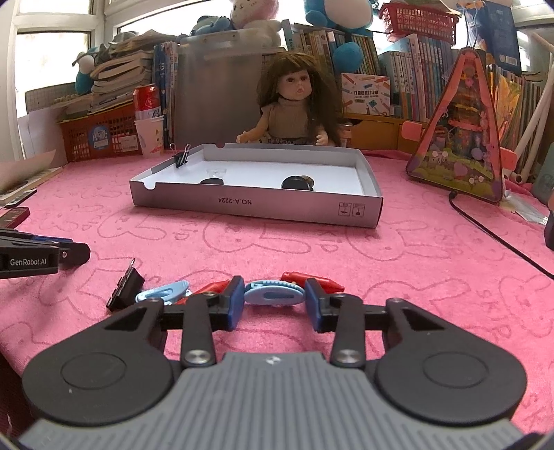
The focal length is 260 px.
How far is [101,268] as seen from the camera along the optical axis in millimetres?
194

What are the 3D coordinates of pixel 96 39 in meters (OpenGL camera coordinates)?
(-0.703, 0.715, -0.640)

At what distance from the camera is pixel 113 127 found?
1.980ft

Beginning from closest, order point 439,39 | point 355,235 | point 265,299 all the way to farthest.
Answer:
1. point 265,299
2. point 355,235
3. point 439,39

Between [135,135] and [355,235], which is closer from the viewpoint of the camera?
[355,235]

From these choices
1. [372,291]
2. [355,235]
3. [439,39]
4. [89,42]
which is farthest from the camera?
[89,42]

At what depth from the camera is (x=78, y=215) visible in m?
0.290

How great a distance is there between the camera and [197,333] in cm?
6.8

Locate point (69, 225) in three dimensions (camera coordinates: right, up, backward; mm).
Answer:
(-275, -6, -266)

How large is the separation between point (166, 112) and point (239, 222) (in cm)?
48.9

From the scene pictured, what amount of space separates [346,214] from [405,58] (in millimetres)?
490

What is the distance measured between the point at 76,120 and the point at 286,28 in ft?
2.231

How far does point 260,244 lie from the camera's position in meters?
0.234

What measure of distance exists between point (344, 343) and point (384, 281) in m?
0.139

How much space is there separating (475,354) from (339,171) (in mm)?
398

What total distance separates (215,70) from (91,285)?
56.9 cm

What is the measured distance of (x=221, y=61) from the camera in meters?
0.540

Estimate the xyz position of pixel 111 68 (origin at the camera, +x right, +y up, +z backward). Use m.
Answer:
(-0.454, 0.425, -0.520)

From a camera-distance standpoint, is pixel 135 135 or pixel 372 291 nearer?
pixel 372 291

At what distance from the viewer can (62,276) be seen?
17.8 cm

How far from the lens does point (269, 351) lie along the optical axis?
0.135m

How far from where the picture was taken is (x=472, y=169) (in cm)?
33.0

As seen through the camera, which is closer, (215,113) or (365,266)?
(365,266)
